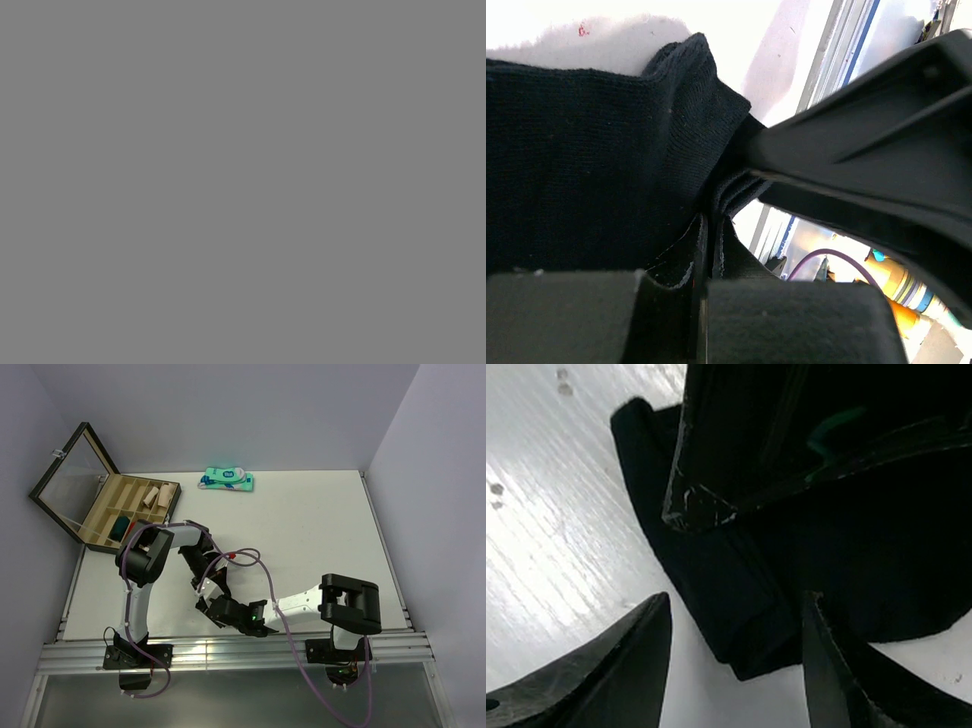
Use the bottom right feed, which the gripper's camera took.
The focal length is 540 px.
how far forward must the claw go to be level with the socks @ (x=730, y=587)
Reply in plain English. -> Along the tool axis, the socks @ (x=730, y=587) sits beyond the tool tip by 1.8 centimetres.
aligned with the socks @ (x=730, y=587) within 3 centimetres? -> Yes
